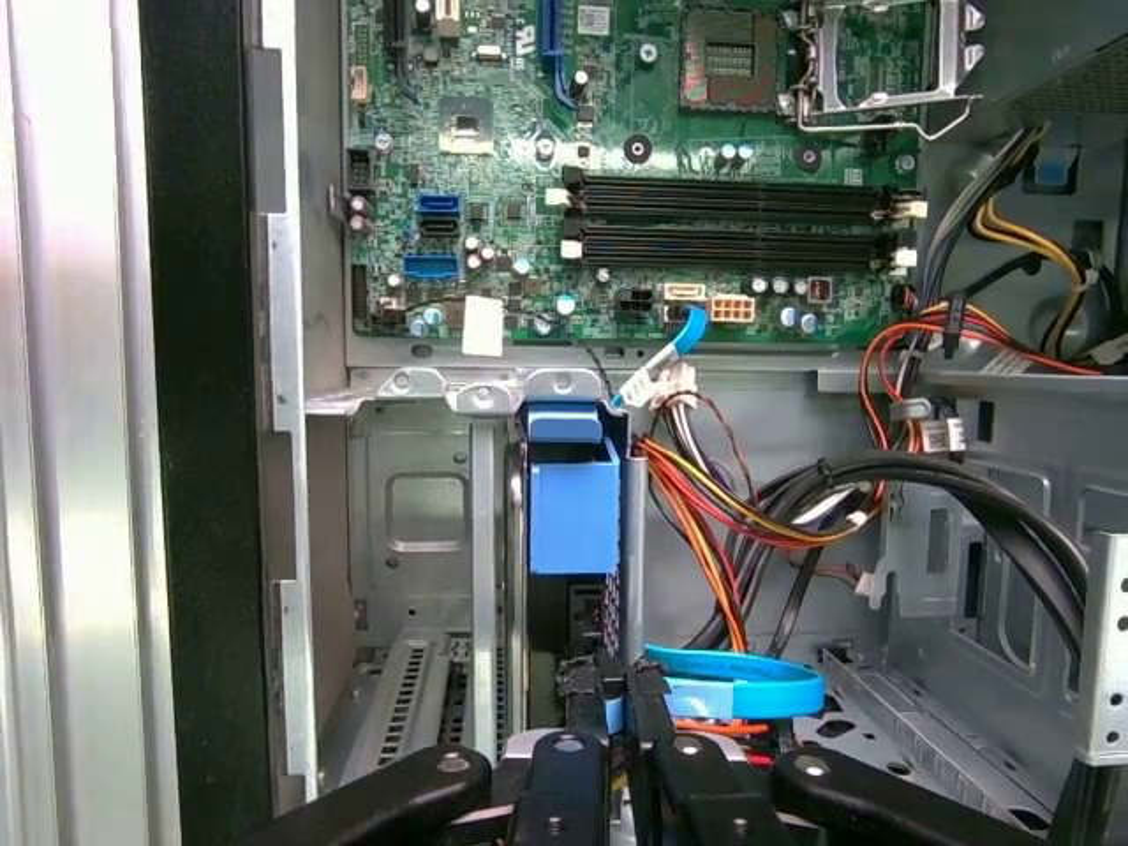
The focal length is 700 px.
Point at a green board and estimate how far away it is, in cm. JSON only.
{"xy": [413, 106], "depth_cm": 28.8}
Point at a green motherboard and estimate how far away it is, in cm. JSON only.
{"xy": [593, 166], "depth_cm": 29.7}
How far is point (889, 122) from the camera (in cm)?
29.8
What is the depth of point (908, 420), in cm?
29.9
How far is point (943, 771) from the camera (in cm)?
23.9
